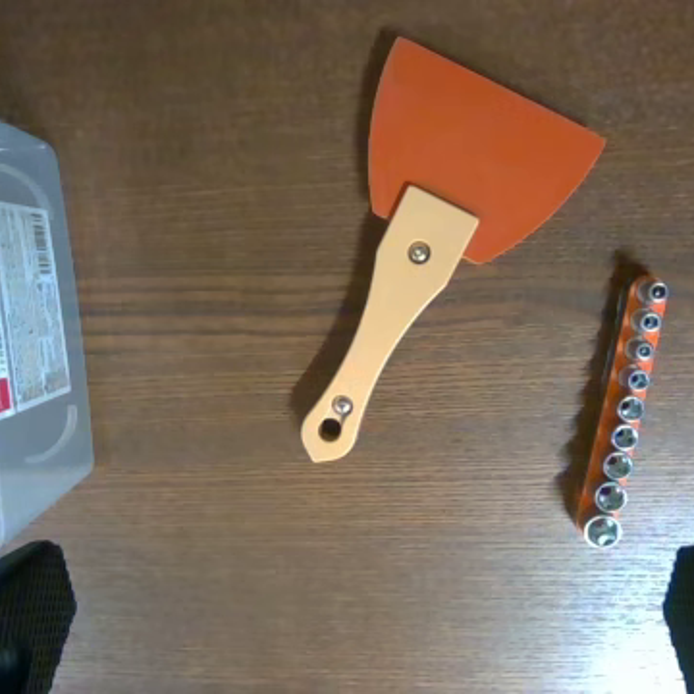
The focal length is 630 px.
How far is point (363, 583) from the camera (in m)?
0.309
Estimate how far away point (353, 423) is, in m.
0.285
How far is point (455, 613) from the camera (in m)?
0.307
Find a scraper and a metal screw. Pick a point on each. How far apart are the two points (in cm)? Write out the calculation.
Scraper: at (480, 160), depth ≈ 26.7 cm
Metal screw: at (417, 251), depth ≈ 27.5 cm
Gap in the image plane ≈ 4.6 cm
Depth gap = 27.5 - 26.7 = 0.8 cm
Straight-line distance = √(gap in the image plane² + depth gap²) = √(4.6² + 0.8²) = 4.7 cm
